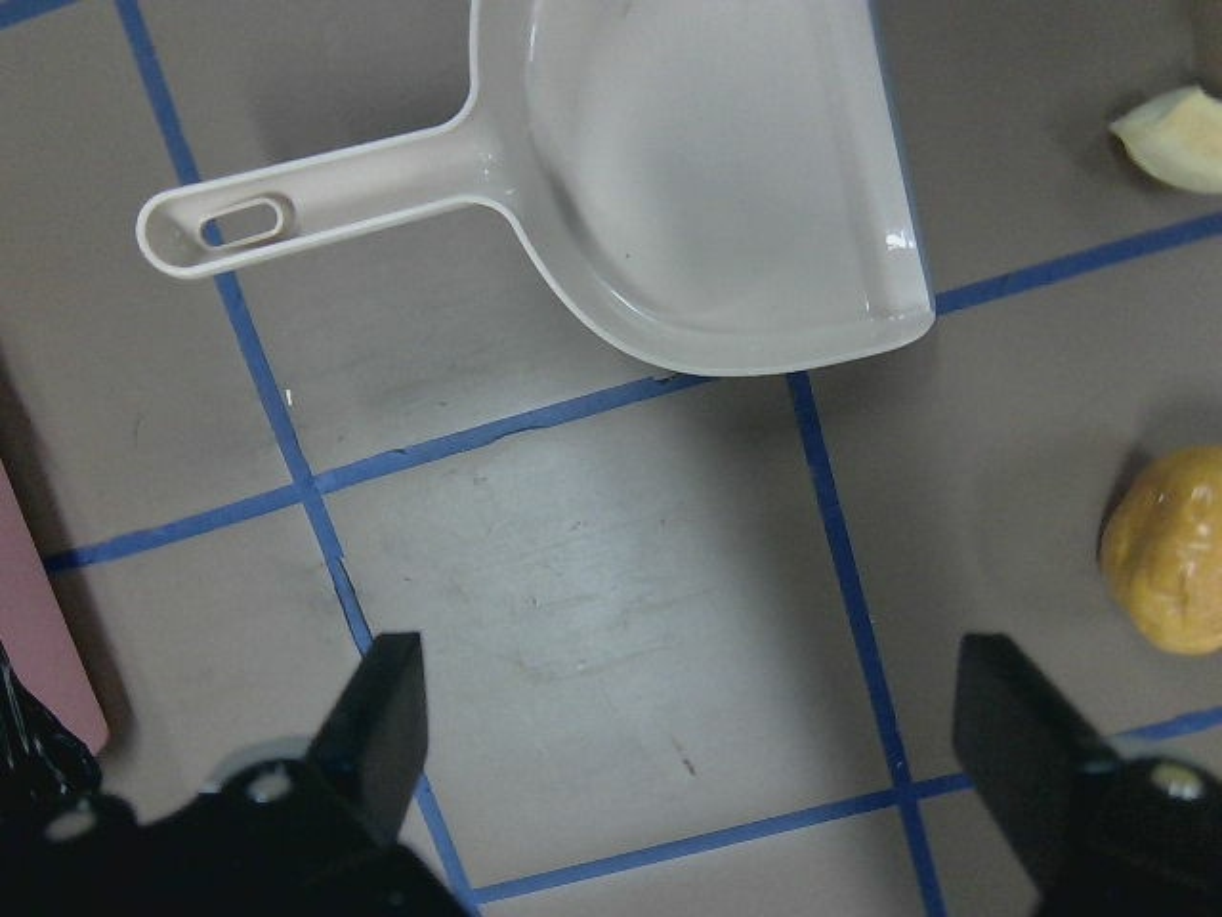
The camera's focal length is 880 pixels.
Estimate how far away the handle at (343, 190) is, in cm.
33.8
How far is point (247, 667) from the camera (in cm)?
44.5
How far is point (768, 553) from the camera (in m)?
0.420
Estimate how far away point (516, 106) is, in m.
0.382
